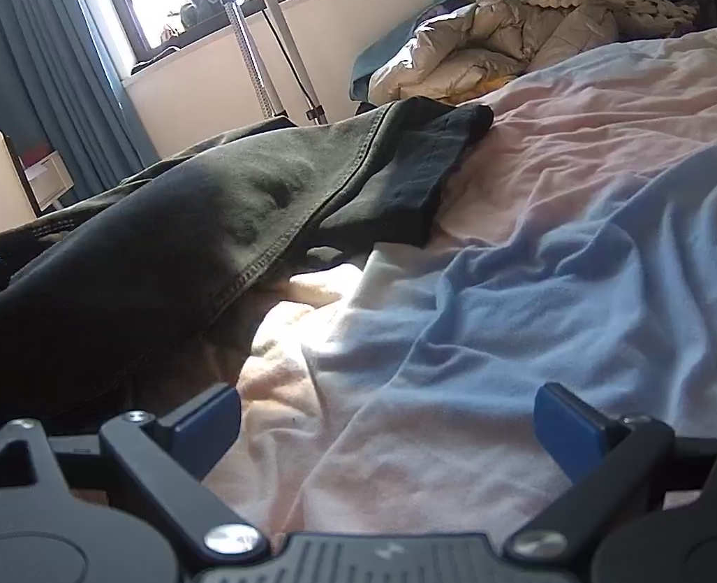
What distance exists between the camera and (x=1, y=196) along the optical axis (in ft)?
3.993

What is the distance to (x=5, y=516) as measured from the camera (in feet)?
0.175

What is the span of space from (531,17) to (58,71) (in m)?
1.580

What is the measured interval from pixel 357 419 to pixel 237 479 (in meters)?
0.063

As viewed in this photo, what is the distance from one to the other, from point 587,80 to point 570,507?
0.515 meters

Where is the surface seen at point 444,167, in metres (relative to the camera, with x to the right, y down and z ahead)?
(0.064, -0.093, 0.381)

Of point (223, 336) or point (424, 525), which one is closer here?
point (424, 525)

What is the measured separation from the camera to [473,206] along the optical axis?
364 mm

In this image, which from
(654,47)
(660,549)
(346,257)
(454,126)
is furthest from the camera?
(654,47)

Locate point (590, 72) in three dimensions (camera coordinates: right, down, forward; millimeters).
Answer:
(243, -229, 475)

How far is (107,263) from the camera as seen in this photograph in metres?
0.280

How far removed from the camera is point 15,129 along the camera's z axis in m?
1.656

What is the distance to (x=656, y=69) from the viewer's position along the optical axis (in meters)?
0.447

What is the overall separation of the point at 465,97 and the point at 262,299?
3.035 feet

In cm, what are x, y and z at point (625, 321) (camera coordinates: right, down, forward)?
(11.7, 1.4, 20.9)

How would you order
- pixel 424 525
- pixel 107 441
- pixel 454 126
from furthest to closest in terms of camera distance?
pixel 454 126, pixel 424 525, pixel 107 441

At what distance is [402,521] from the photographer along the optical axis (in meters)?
0.178

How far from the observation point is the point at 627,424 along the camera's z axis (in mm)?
90

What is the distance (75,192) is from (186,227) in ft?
5.881

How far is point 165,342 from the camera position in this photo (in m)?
0.283

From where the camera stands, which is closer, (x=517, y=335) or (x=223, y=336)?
(x=517, y=335)

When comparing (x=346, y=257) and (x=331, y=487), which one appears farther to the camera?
(x=346, y=257)

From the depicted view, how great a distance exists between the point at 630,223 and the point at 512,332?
0.095 meters
